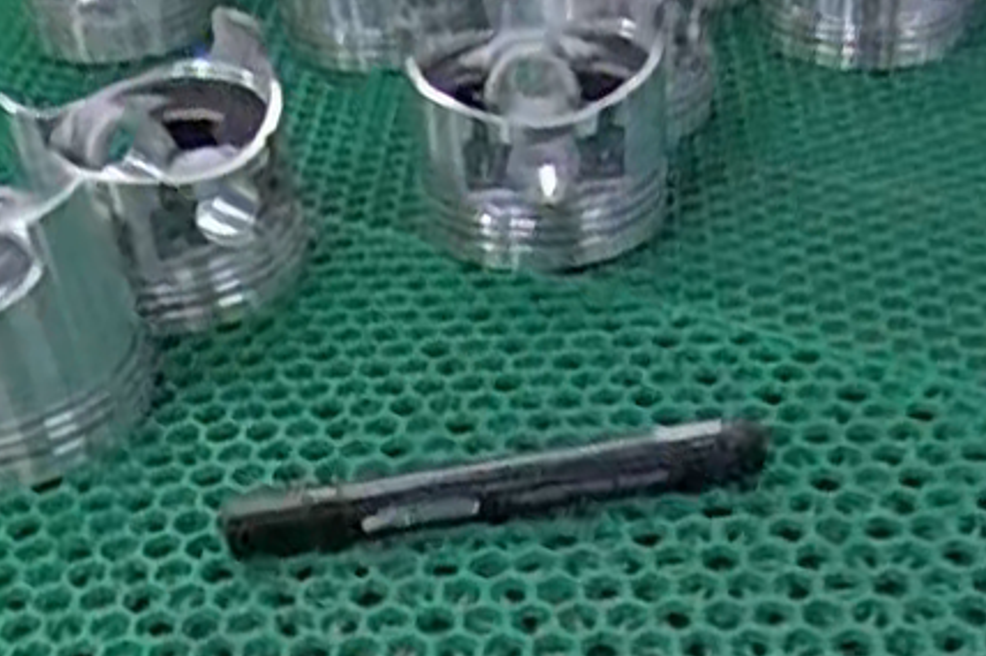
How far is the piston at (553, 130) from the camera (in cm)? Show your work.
Edges: (419, 145), (671, 145)
Actual span: about 8.6 cm
Apparent span = 671 - 419 = 252 px
Focal length: about 1520 px
Depth = focal length * actual span / apparent span = 1520 * 8.6 / 252 = 51.9 cm
